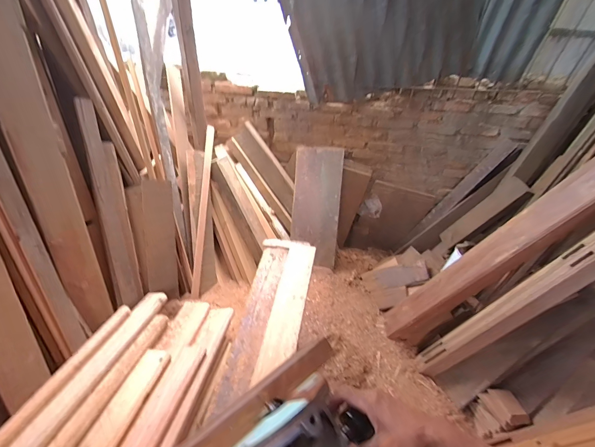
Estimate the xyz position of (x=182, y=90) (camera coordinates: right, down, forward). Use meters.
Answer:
(-0.540, -0.625, 1.415)

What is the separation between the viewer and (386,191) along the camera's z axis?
191.5 cm

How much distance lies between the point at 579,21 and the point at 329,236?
1385 mm

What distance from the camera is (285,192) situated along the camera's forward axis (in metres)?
1.820

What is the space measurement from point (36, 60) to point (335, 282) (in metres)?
1.565

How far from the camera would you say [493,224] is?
1539 mm

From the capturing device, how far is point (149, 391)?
0.883m

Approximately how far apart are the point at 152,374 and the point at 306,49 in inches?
55.38

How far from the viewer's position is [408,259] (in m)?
1.776

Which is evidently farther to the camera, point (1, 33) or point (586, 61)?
point (586, 61)

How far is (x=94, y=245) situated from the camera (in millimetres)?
1076

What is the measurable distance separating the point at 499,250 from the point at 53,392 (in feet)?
4.870

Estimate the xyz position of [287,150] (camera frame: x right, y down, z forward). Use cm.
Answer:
(-6.2, -43.9, 182.5)

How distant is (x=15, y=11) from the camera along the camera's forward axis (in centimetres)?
77.2

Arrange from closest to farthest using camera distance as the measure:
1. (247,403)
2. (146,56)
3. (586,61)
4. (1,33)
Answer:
(247,403) < (1,33) < (146,56) < (586,61)

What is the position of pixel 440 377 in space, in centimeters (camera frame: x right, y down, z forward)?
(65.0, 70.0, 137.0)

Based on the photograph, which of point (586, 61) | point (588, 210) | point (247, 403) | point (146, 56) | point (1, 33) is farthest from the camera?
point (586, 61)

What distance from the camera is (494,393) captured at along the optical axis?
1.236 metres

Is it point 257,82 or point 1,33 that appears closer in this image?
point 1,33

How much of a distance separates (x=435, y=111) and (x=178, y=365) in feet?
5.287

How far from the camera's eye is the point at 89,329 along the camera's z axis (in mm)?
1025

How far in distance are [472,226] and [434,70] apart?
31.62 inches

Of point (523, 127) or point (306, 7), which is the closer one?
point (306, 7)
